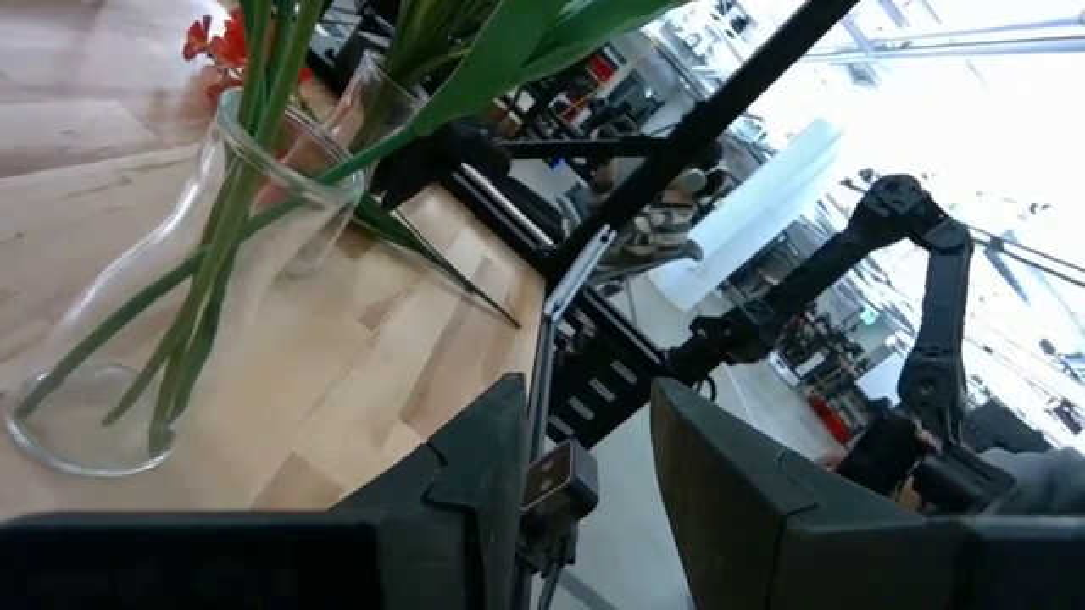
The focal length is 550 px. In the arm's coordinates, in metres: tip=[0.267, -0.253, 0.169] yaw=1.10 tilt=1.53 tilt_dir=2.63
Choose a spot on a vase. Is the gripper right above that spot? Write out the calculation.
Vase: at (95, 438)
Spot straight below the gripper: below the image
Gap right in the image ≈ -0.076 m
Gap up in the image ≈ 0.068 m
Image right, in the arm's axes = (cos(yaw), sin(yaw)) = (cos(1.10), sin(1.10)) = (0.454, 0.891)
Image up, in the arm's axes = (-sin(yaw), cos(yaw)) = (-0.891, 0.454)
Move = gap right × image right + gap up × image up = -0.076 × (0.454, 0.891) + 0.068 × (-0.891, 0.454) = (-0.095, -0.037) m
New position = tip + move = (0.267, -0.253) + (-0.095, -0.037) = (0.172, -0.290) m
Distance to move = √((-0.095)² + (-0.037)²) = 0.102 m
Lined up (within 0.02 m)? 0.102 ≥ 0.02, so no
